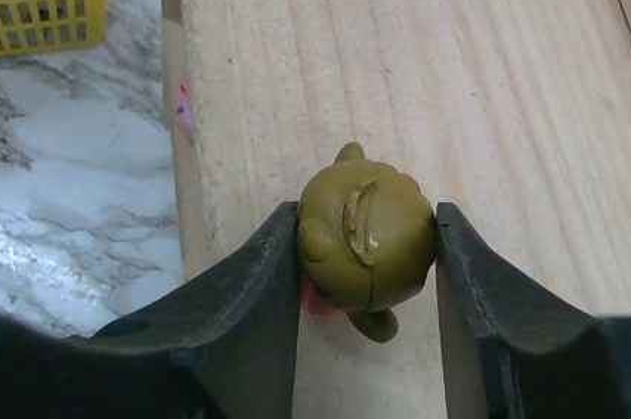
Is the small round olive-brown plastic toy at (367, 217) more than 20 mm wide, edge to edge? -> Yes.
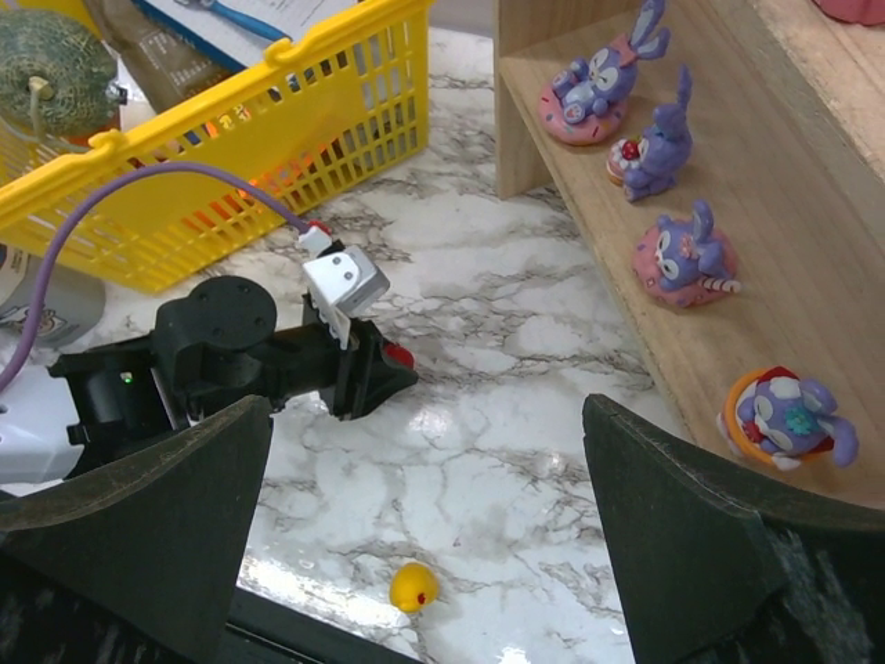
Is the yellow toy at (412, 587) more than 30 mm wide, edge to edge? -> Yes.
